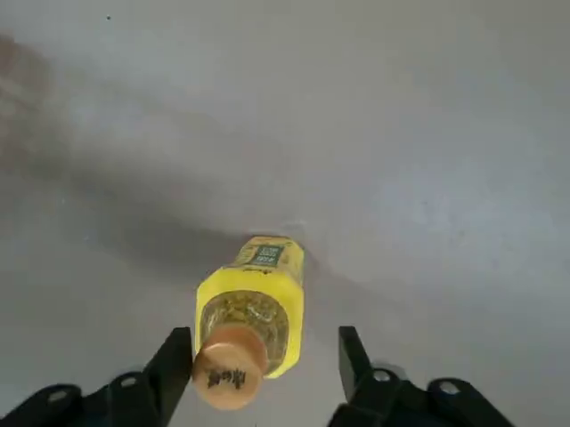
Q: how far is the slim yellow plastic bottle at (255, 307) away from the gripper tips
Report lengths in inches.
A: Around 0.6 in
